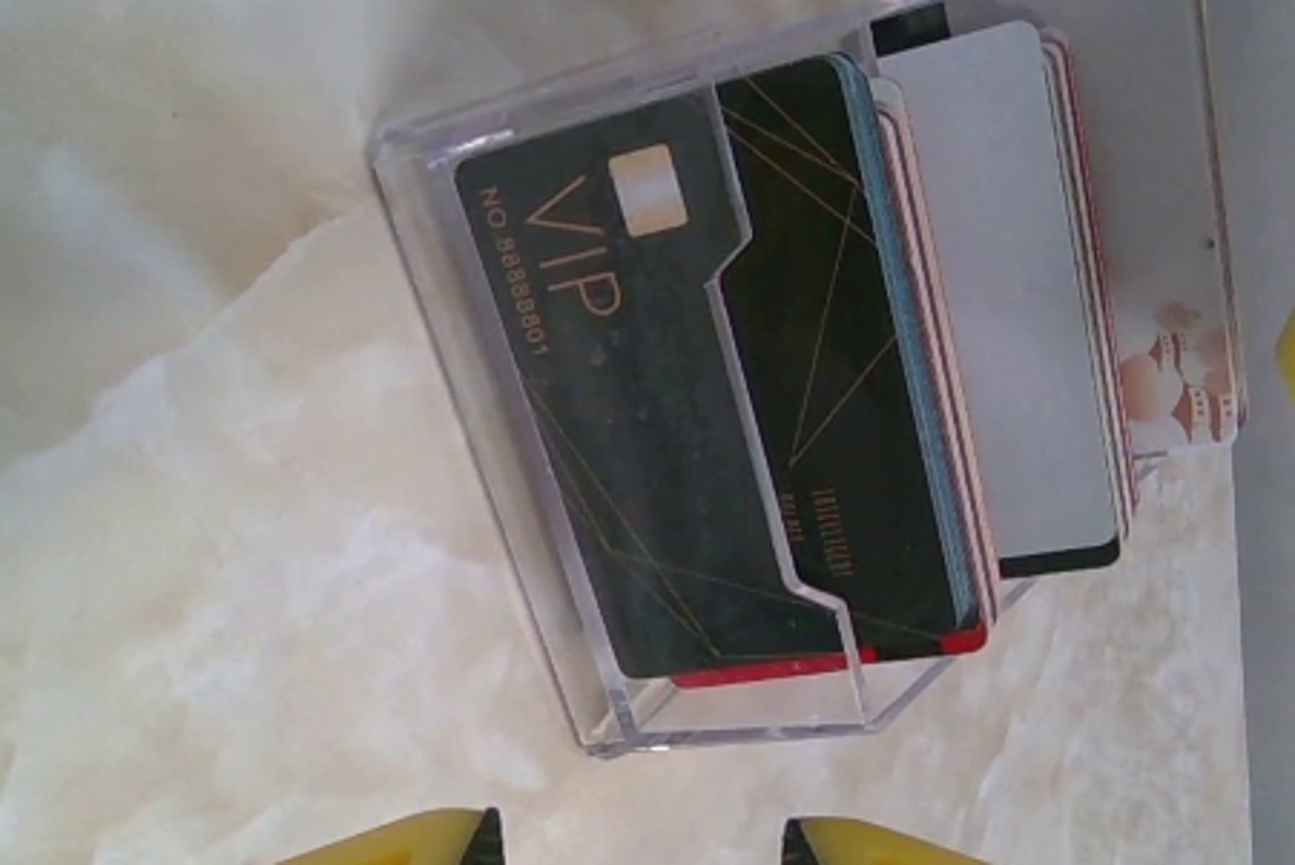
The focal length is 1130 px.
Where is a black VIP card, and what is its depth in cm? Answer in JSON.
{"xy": [607, 216], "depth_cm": 15.4}
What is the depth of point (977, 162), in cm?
16.9
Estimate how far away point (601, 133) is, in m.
0.15
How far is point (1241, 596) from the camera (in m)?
0.58
